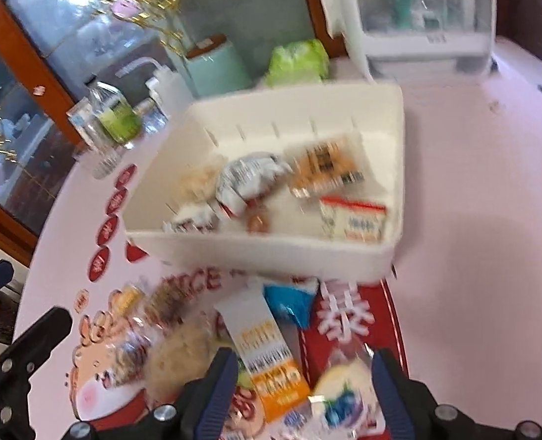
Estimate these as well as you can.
Does the surface at (x=118, y=212) or the surface at (x=62, y=159) sit farther from the camera? Answer in a sentence.
Answer: The surface at (x=62, y=159) is further.
Does the surface at (x=362, y=319) or the surface at (x=173, y=167) sit farther from the camera? Answer in a sentence.
Answer: The surface at (x=173, y=167) is further.
Does the surface at (x=521, y=109) or the surface at (x=487, y=402) sit farther from the camera? Answer in a sentence.
Answer: The surface at (x=521, y=109) is further.
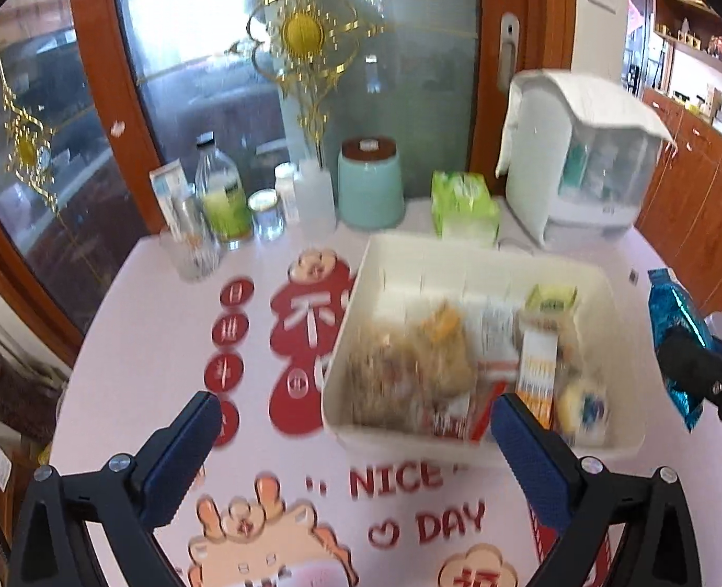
Does the surface at (x=183, y=465) or the surface at (x=446, y=392) sit farther from the camera? Answer in a sentence.
Answer: The surface at (x=446, y=392) is further.
Does the surface at (x=337, y=140) or the surface at (x=511, y=359) sit farther from the camera? Answer in a sentence.
Answer: The surface at (x=337, y=140) is further.
Does the surface at (x=247, y=359) or the surface at (x=562, y=225) sit farther from the camera? Answer in a sentence.
Answer: The surface at (x=562, y=225) is further.
